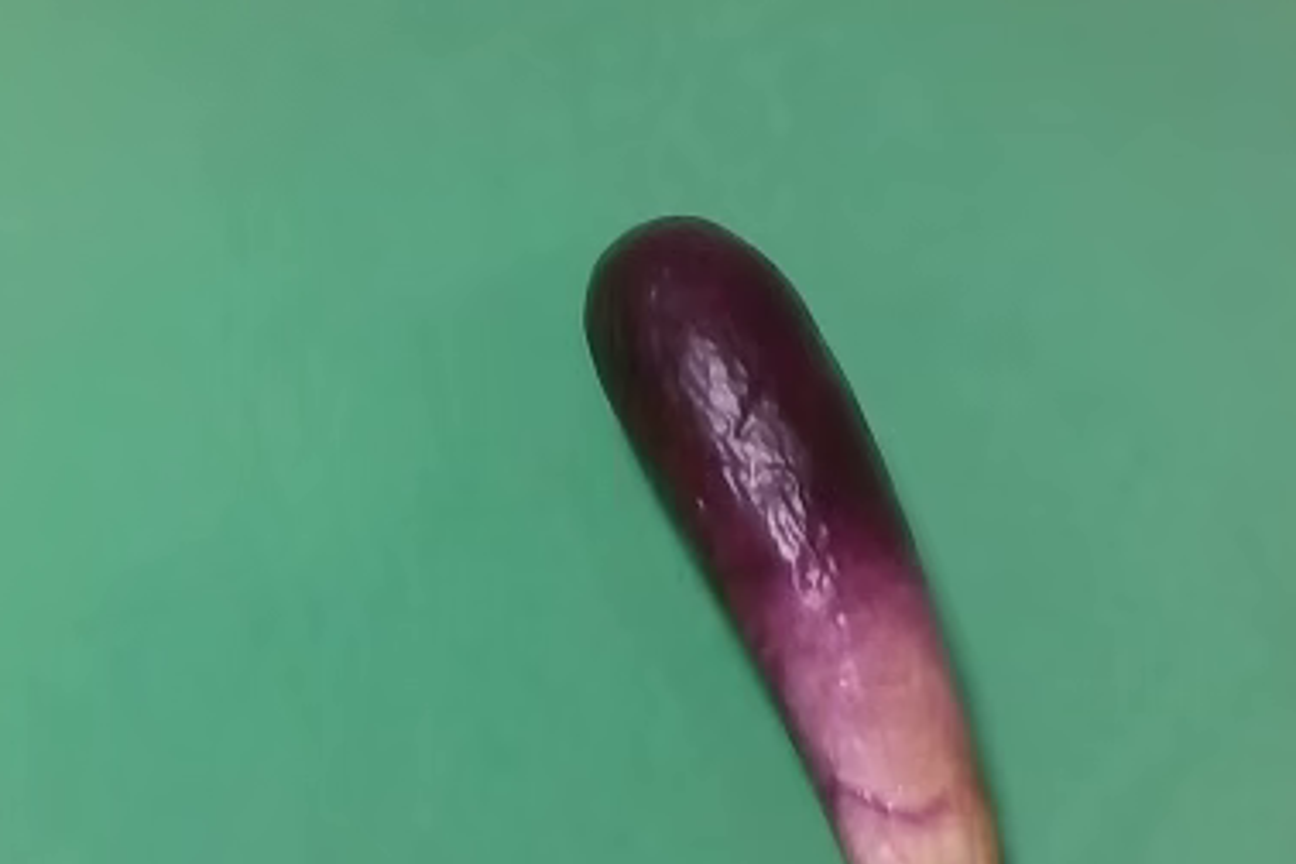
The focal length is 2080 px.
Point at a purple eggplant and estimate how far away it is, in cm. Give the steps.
Location: (732, 402)
Edges: (761, 671), (926, 588)
Size in the image = sqrt((926 - 761)^2 + (671 - 588)^2) = 185 px
Actual size ≈ 2.8 cm
Depth = focal length * actual size / size in the image = 2080 * 2.8 / 185 = 31.5 cm
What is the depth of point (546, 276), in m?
0.403
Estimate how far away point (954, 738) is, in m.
0.320
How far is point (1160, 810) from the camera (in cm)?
33.5
